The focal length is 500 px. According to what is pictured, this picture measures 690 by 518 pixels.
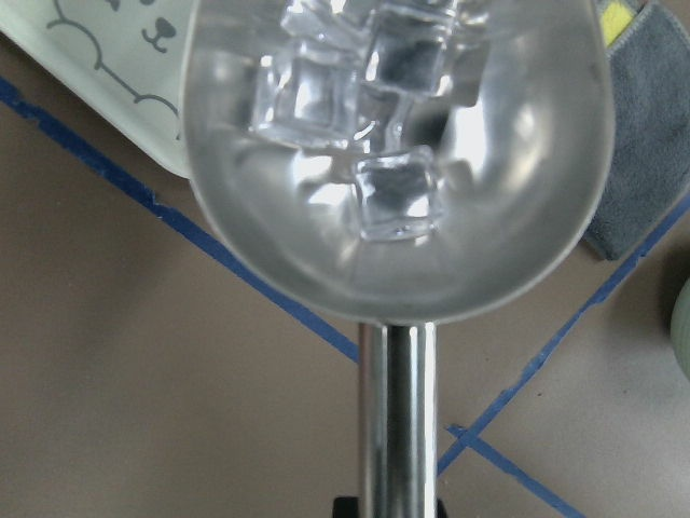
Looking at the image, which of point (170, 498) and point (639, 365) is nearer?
point (170, 498)

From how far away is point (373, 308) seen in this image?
0.111 m

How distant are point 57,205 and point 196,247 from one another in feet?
0.241

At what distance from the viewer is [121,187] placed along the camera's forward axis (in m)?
0.265

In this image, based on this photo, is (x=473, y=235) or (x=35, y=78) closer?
(x=473, y=235)

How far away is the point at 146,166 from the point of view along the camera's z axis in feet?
0.871

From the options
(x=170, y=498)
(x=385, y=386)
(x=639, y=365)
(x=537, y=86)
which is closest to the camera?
(x=385, y=386)

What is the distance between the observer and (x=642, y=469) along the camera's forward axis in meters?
0.405

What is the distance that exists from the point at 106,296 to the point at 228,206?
19.5cm

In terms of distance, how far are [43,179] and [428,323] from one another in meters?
0.235

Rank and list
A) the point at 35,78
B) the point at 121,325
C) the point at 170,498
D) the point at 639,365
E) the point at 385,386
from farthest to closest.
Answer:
1. the point at 639,365
2. the point at 170,498
3. the point at 121,325
4. the point at 35,78
5. the point at 385,386

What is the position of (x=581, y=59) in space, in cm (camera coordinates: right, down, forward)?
(6.4, -5.4, 13.6)

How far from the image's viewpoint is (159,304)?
0.287m

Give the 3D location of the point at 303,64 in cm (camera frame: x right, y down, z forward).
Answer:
(-1.2, -5.2, 13.4)

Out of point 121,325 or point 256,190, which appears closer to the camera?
point 256,190

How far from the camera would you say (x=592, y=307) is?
35.1cm

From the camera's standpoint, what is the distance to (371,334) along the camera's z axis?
10.9cm

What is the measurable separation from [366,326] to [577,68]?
9.2cm

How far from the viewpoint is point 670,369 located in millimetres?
382

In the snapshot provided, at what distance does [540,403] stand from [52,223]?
1.108 feet

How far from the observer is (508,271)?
0.117m

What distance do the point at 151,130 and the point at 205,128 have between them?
0.493 ft

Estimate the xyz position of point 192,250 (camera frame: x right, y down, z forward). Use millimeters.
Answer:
(-87, -4, 282)
